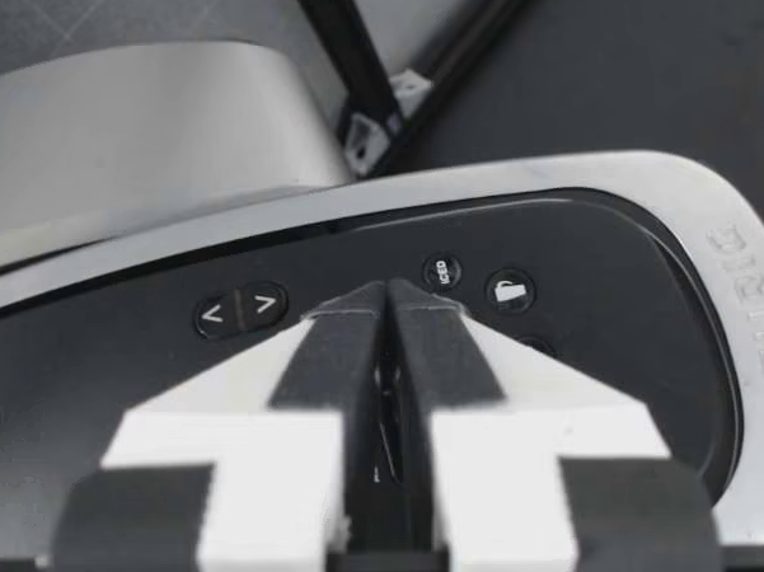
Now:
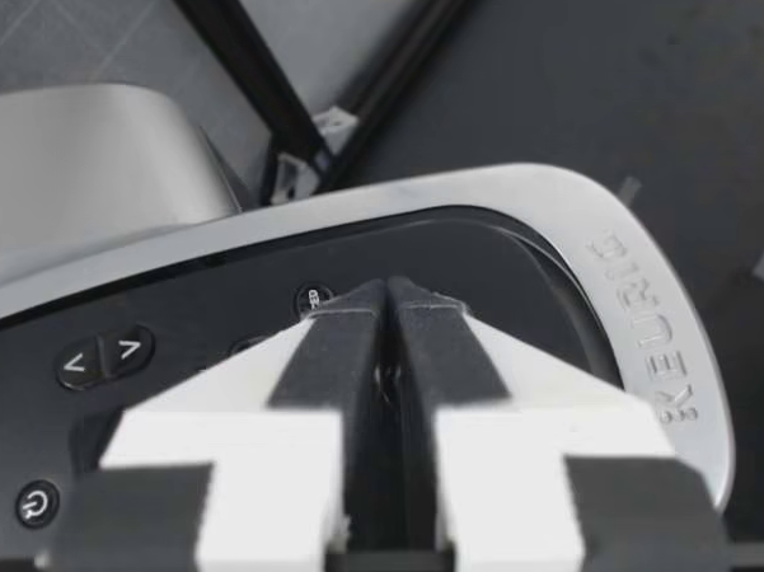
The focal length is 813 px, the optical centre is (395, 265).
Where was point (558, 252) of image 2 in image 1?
[678, 241]
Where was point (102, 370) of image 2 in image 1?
[238, 323]
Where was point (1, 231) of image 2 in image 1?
[131, 181]
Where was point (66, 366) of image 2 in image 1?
[204, 316]
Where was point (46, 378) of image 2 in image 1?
[185, 325]
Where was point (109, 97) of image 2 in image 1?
[230, 53]
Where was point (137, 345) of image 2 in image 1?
[272, 301]
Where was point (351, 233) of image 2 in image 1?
[477, 208]
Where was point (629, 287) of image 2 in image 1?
[747, 281]
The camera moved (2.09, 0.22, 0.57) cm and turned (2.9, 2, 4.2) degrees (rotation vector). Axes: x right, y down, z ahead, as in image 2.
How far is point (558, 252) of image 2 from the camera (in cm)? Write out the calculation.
Same point in image 1: (678, 241)
Lens distortion: small
Without the rotation = (678, 241) rotated by (-2.9, -2, -4.2) degrees = (645, 263)
Shift in x = 645 - 558 = 87 px
Pixels from centre = 645 - 395 = 250 px
Depth = (focal length · move right - pixels from centre · move ahead) / shift = (813 · 2.09 - 250 · 0.57) / 87 = (1699.17 - 142.5) / 87 = 1556.67 / 87 = 17.9 cm
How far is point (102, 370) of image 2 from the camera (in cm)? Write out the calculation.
Same point in image 1: (238, 323)
Lens distortion: small
Without the rotation = (238, 323) rotated by (-2.9, -2, -4.2) degrees = (214, 378)
Shift in x = 214 - 102 = 112 px
Pixels from centre = 214 - 395 = -181 px
Depth = (focal length · move right - pixels from centre · move ahead) / shift = (813 · 2.09 - (-181) · 0.57) / 112 = (1699.17 - (-103.17)) / 112 = 1802.34 / 112 = 16.1 cm
